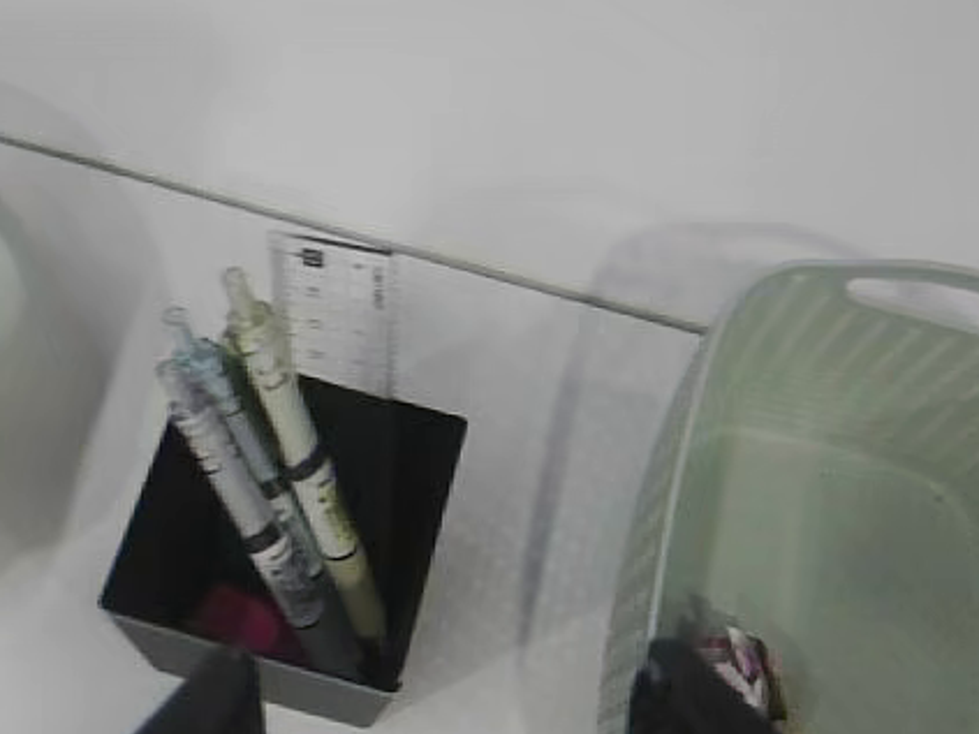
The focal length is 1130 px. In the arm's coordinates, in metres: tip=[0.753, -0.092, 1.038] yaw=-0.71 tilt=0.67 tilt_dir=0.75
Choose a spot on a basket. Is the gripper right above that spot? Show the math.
Basket: at (936, 505)
Where the gripper would land: (371, 696)
Offset right in the image ≈ 0.206 m
Offset up in the image ≈ 0.067 m
Image right, in the arm's axes = (cos(yaw), sin(yaw)) = (cos(-0.71), sin(-0.71)) = (0.758, -0.652)
Image up, in the arm's axes = (-sin(yaw), cos(yaw)) = (0.652, 0.758)
Move = offset right × image right + offset up × image up = 0.206 × (0.758, -0.652) + 0.067 × (0.652, 0.758) = (0.200, -0.084) m
New position = tip + move = (0.753, -0.092) + (0.200, -0.084) = (0.953, -0.176) m
Length of the move = √(0.200² + (-0.084)²) = 0.217 m
Lined up (within 0.02 m)? 0.217 ≥ 0.02, so no
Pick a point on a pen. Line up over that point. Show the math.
Pen: at (260, 341)
Where the gripper would land: (371, 696)
Offset right in the image ≈ -0.027 m
Offset up in the image ≈ 0.079 m
Image right, in the arm's axes = (cos(yaw), sin(yaw)) = (cos(-0.71), sin(-0.71)) = (0.758, -0.652)
Image up, in the arm's axes = (-sin(yaw), cos(yaw)) = (0.652, 0.758)
Move = offset right × image right + offset up × image up = -0.027 × (0.758, -0.652) + 0.079 × (0.652, 0.758) = (0.031, 0.077) m
New position = tip + move = (0.753, -0.092) + (0.031, 0.077) = (0.784, -0.015) m
Length of the move = √(0.031² + 0.077²) = 0.083 m
Lined up before moving (within 0.02 m)? 0.083 ≥ 0.02, so no
